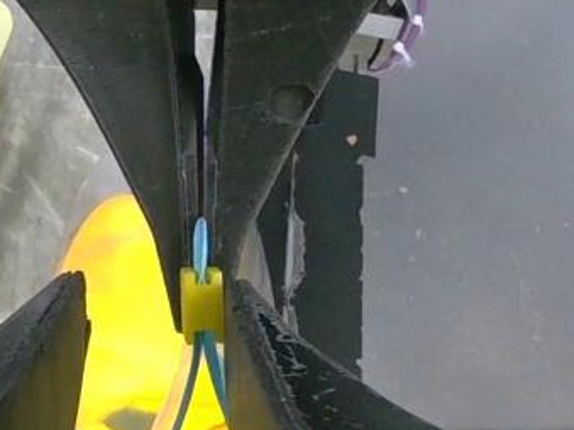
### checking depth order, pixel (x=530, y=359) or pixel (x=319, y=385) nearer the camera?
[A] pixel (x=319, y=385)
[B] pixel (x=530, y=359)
A

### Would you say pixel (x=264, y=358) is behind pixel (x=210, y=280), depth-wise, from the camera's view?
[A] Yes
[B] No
B

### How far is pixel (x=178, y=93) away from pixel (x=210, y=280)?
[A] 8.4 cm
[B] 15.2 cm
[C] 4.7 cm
C

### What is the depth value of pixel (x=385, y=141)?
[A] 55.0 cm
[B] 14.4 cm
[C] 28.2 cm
A

